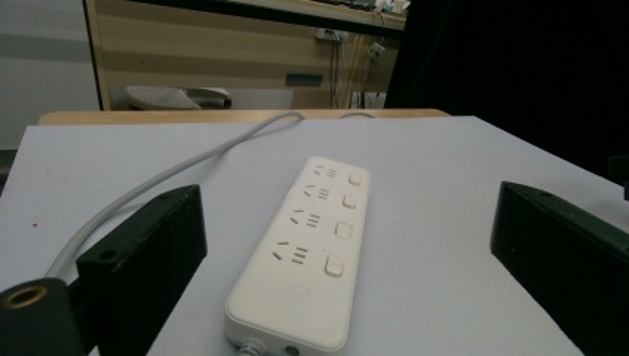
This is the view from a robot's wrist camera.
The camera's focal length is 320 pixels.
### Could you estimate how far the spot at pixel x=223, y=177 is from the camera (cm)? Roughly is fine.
Around 34 centimeters.

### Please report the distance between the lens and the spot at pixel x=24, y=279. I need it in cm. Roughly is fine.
Maybe 20 centimeters.

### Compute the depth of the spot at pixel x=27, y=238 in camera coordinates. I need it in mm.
Roughly 229 millimeters.

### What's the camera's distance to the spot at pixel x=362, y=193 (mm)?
It's about 310 millimeters away.

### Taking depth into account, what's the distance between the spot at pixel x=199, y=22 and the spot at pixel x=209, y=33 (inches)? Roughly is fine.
approx 2 inches

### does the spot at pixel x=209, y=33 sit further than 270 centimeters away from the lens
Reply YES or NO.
NO

